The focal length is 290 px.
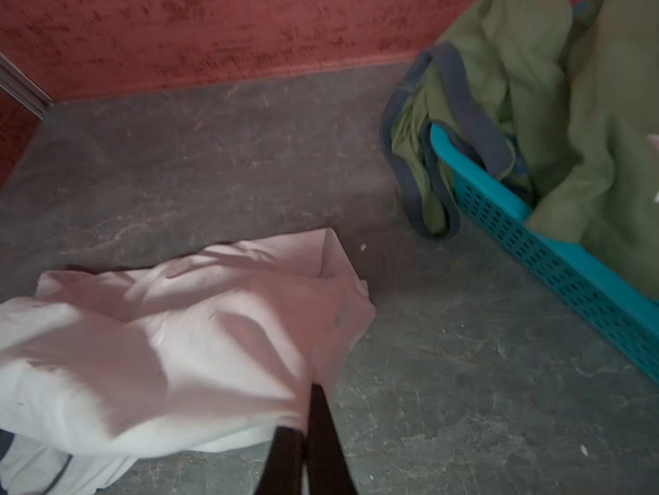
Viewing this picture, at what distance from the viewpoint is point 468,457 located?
10.37 inches

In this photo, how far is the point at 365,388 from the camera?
291 mm

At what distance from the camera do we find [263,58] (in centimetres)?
47.4

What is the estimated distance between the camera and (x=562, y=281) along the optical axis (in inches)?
10.56

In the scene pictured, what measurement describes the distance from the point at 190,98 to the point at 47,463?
50.0 cm

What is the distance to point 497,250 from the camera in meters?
0.32

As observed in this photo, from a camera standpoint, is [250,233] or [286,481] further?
[250,233]

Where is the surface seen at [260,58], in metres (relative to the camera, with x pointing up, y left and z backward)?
(0.297, 0.117, -0.475)

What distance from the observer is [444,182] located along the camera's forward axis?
0.31m

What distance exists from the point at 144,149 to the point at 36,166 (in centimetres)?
23.9

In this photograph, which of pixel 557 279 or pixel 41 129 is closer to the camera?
pixel 557 279

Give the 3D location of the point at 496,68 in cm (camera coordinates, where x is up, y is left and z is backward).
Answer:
(12.3, -12.0, -22.4)

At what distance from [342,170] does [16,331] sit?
14.30 inches

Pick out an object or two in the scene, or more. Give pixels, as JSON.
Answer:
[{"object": "tilted teal mesh basket", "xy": [612, 300]}]

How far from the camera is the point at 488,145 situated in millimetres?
229

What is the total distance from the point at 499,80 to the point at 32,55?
765mm

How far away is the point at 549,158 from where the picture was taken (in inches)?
9.13

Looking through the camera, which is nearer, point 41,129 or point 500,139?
point 500,139
